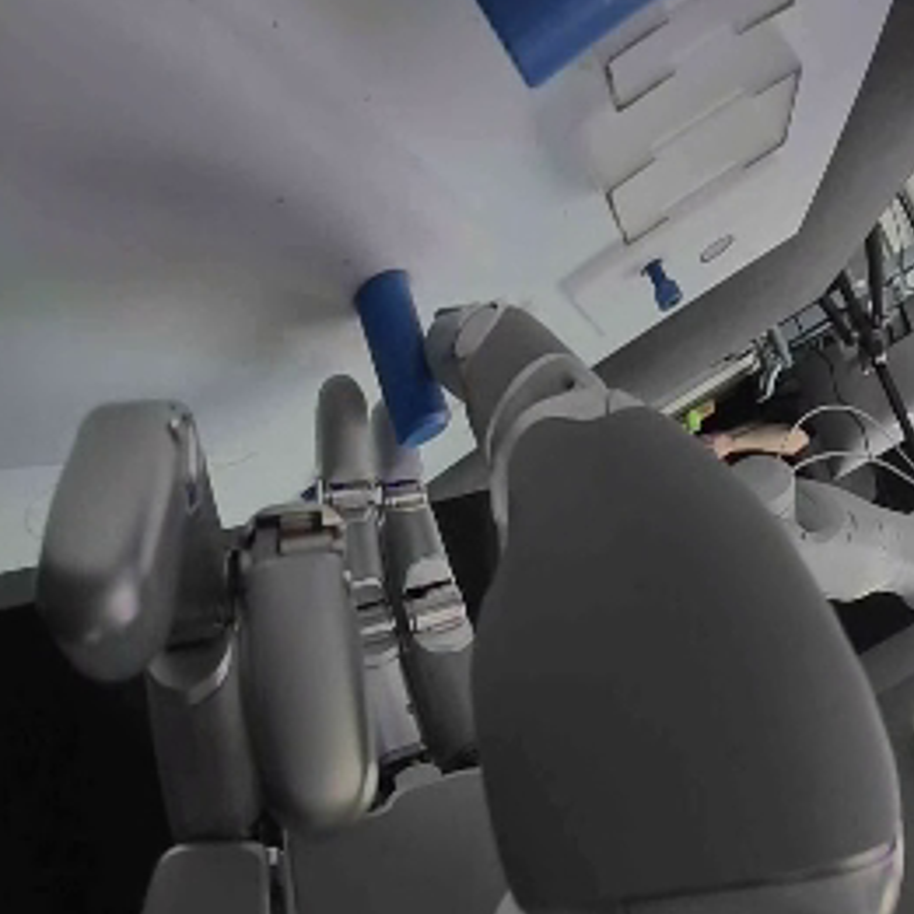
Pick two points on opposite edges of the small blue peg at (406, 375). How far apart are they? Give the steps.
Physical span ≈ 4.2 cm
Edge pixels: (376, 274), (426, 438)
Span in the image = √((426 − 376)² + (438 − 274)²) = 171 px
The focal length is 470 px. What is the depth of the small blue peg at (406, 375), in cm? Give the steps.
Depth = focal length × physical span / span in the image = 470 × 4.2 / 171 = 11.5 cm
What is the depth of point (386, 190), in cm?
11.0
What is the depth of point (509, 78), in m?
0.10
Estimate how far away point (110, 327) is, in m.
0.09
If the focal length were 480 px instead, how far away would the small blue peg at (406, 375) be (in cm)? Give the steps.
Depth = focal length × physical span / span in the image = 480 × 4.2 / 171 = 11.8 cm
